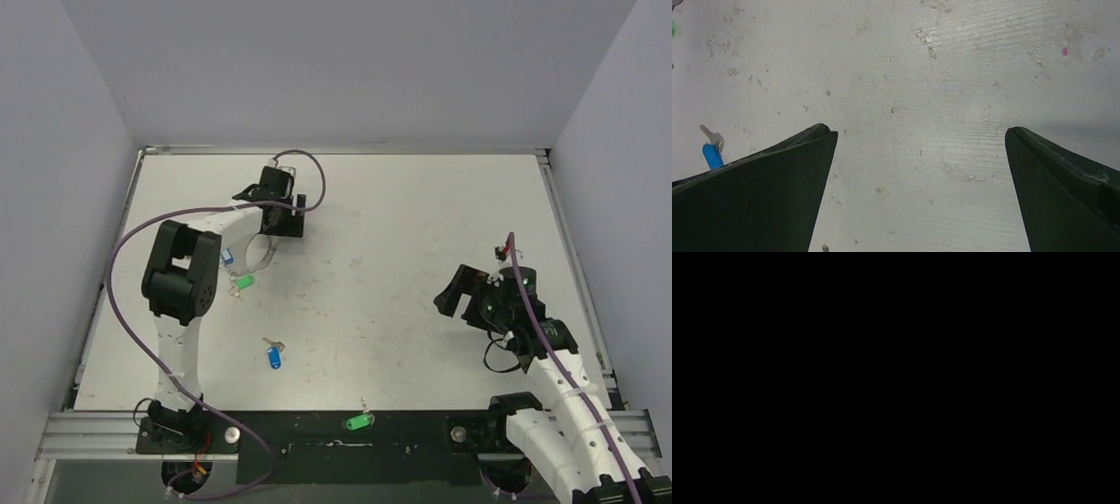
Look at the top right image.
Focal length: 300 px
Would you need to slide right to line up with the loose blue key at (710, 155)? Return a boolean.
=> false
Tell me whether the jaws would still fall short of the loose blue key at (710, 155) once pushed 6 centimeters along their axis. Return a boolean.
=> true
